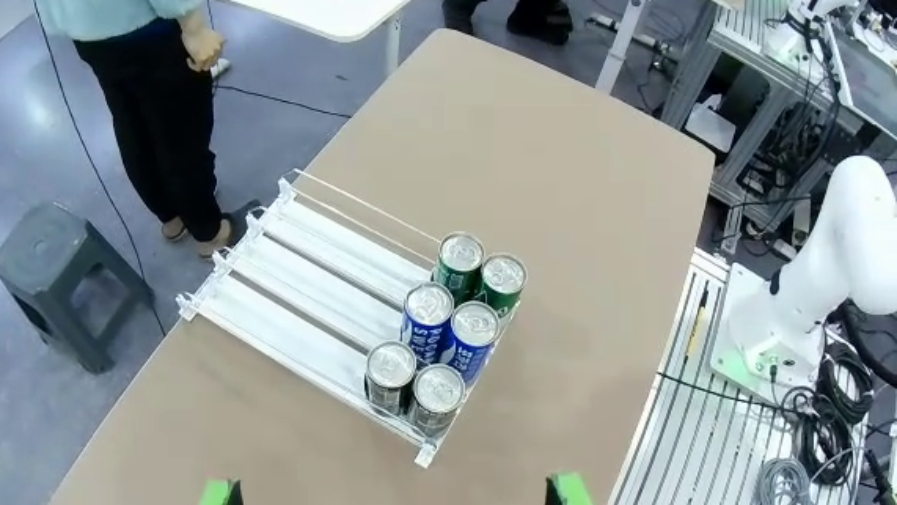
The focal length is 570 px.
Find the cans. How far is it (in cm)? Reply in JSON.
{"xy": [453, 331], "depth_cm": 57.5}
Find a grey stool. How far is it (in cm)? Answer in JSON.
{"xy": [66, 283], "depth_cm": 131.2}
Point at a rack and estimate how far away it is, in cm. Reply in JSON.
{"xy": [303, 269], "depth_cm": 75.7}
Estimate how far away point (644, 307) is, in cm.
76.9
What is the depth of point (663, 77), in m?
2.404
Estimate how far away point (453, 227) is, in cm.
80.6
